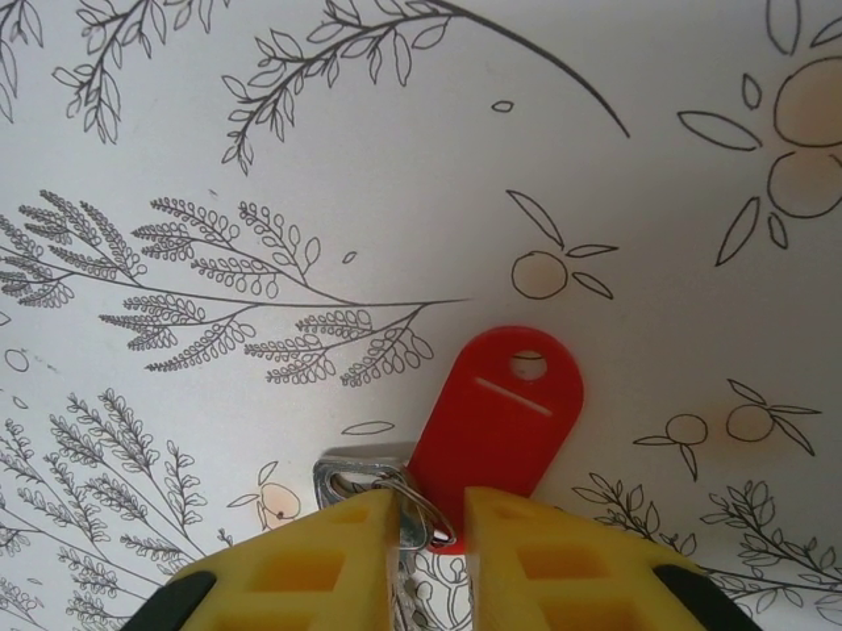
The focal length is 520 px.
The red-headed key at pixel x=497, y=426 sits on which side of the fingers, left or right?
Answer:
right
